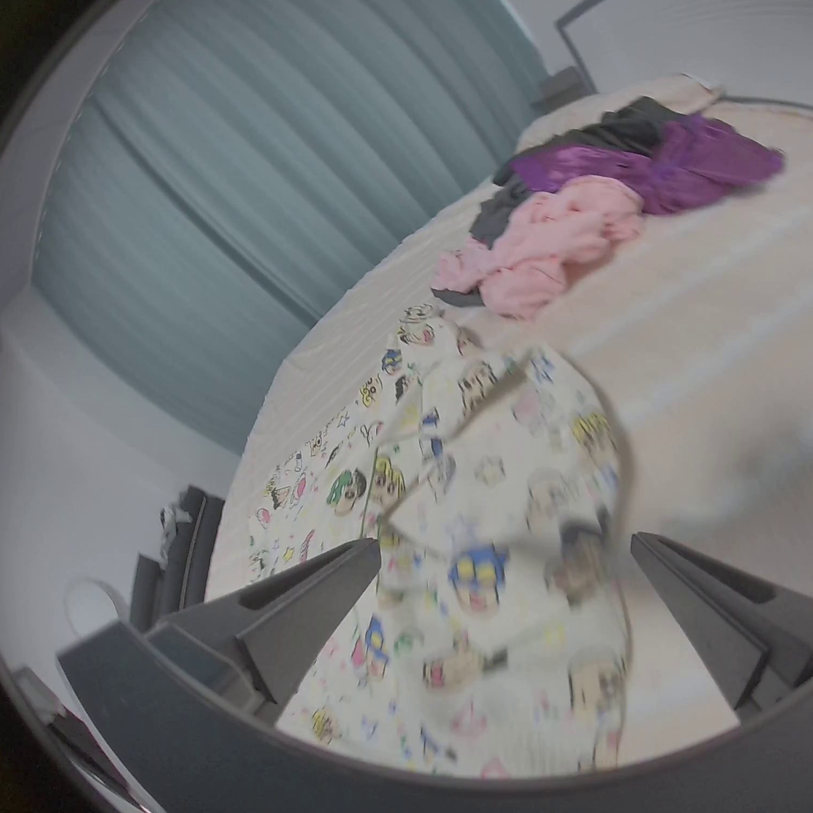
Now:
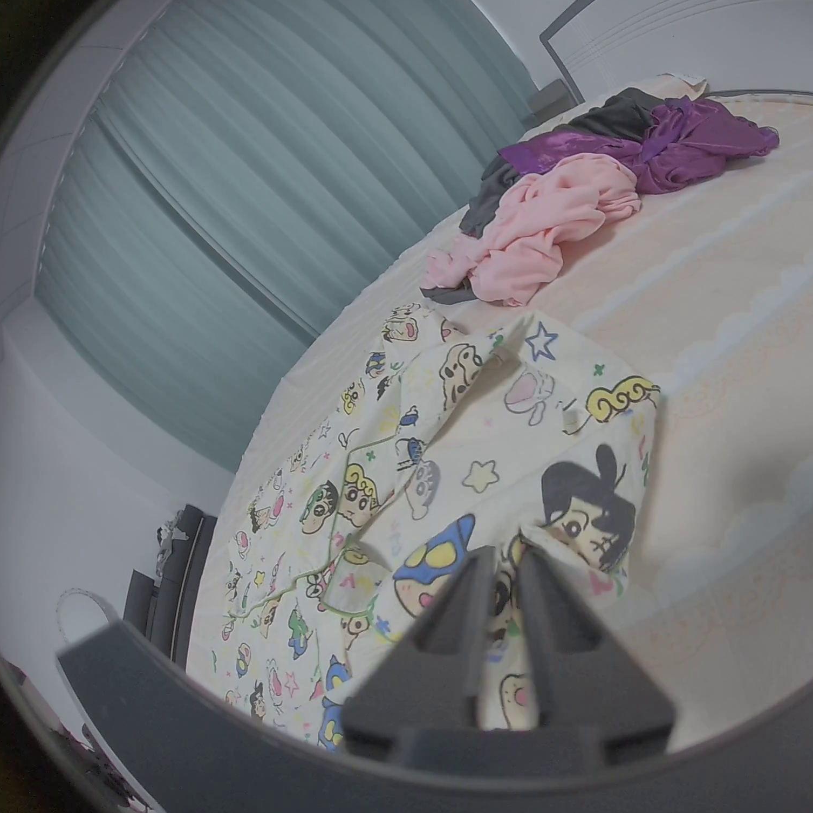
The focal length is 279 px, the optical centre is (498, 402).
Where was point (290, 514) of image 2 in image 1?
[316, 496]
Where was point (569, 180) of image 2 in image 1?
[577, 204]
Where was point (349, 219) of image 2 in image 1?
[352, 199]
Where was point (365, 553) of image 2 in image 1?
[394, 532]
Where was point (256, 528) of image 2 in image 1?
[277, 506]
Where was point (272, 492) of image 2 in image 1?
[291, 474]
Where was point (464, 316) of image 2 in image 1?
[475, 322]
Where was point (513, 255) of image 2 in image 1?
[522, 275]
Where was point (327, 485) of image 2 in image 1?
[356, 472]
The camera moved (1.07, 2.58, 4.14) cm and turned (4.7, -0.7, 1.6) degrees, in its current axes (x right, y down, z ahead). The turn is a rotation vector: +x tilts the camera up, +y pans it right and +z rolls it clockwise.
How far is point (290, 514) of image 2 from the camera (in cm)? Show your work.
Match in image 1: (316, 496)
Lens distortion: too large to triangulate
Depth ~ 27.9 cm
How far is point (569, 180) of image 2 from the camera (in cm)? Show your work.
Match in image 1: (577, 204)
Lens distortion: too large to triangulate
Depth ~ 21.5 cm
